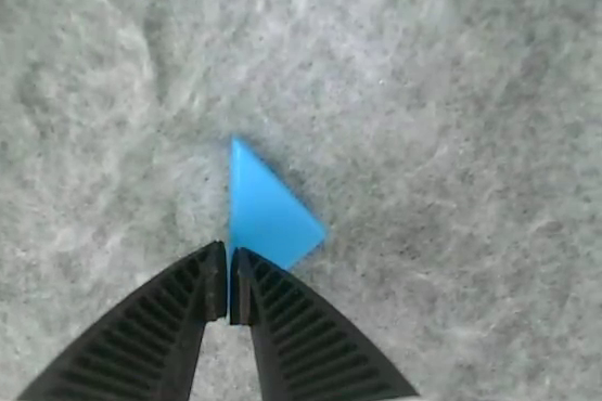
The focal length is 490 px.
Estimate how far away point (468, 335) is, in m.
0.145
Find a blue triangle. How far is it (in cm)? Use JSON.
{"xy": [272, 224], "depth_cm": 12.3}
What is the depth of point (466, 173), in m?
0.131
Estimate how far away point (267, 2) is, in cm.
11.4
